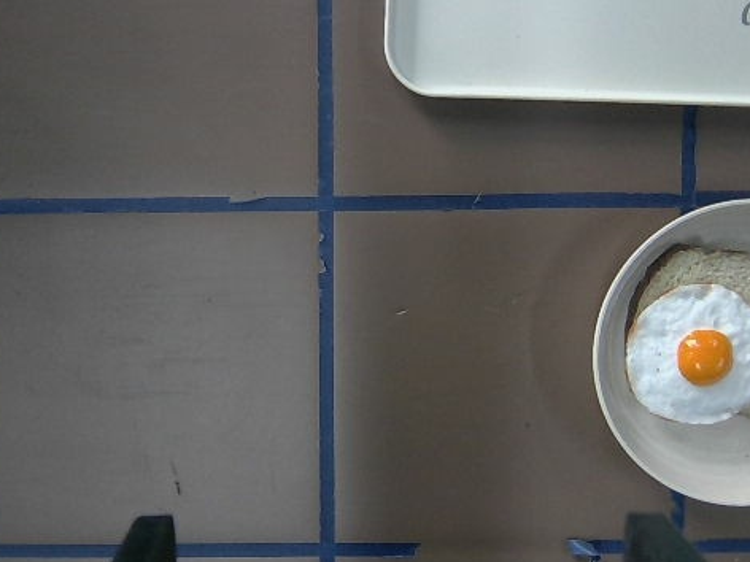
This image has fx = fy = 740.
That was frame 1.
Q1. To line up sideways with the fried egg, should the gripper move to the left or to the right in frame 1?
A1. Right

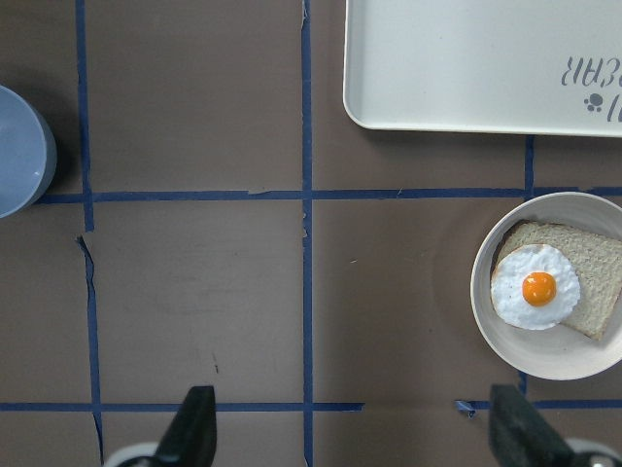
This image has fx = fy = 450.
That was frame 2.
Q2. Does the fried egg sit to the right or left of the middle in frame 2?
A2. Right

